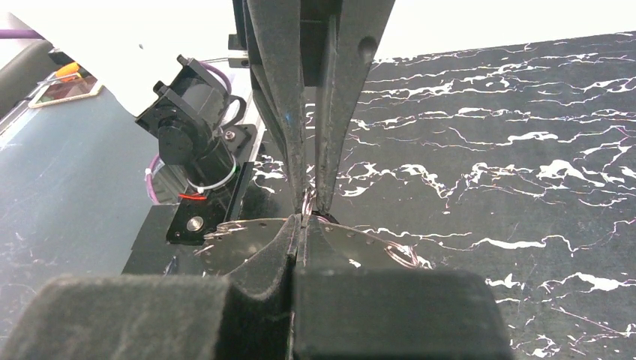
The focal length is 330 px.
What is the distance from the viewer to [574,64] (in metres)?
0.445

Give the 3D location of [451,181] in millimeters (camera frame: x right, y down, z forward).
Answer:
(148, -2, 361)

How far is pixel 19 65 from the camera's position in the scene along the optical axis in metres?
0.690

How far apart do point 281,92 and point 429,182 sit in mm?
272

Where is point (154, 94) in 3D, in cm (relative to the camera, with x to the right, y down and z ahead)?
(-15.5, -8.4, 30.5)

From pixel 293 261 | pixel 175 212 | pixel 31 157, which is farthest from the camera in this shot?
pixel 31 157

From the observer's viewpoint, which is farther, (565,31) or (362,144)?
(565,31)

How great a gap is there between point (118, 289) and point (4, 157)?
75.5 centimetres

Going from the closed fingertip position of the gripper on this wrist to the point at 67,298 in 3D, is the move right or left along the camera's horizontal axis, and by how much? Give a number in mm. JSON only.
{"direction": "left", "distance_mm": 17}

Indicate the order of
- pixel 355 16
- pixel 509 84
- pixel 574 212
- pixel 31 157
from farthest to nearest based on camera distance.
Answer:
pixel 31 157, pixel 509 84, pixel 574 212, pixel 355 16

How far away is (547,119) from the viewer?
0.393 meters

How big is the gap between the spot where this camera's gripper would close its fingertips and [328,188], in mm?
20

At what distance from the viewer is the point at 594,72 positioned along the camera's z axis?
1.406ft

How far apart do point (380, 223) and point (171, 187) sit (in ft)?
0.925

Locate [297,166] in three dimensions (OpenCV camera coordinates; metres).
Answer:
(-0.010, -0.008, 0.149)

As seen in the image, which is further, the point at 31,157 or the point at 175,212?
the point at 31,157

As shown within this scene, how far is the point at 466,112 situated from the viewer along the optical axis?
0.425 m

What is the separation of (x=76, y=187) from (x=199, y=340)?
56.5 cm

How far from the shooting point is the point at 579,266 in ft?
0.920

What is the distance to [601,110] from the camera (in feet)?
1.267

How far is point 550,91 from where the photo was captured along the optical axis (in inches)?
16.63

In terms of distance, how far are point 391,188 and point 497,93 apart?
215 millimetres

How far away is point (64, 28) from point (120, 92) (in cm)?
6.2

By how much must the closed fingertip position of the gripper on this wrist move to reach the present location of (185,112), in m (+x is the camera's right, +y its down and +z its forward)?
(-0.120, -0.086, 0.161)

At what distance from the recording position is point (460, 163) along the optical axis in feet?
1.226

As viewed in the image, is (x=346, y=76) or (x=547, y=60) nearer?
(x=346, y=76)

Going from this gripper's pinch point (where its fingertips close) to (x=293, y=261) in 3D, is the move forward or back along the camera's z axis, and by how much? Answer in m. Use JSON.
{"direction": "back", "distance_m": 0.059}
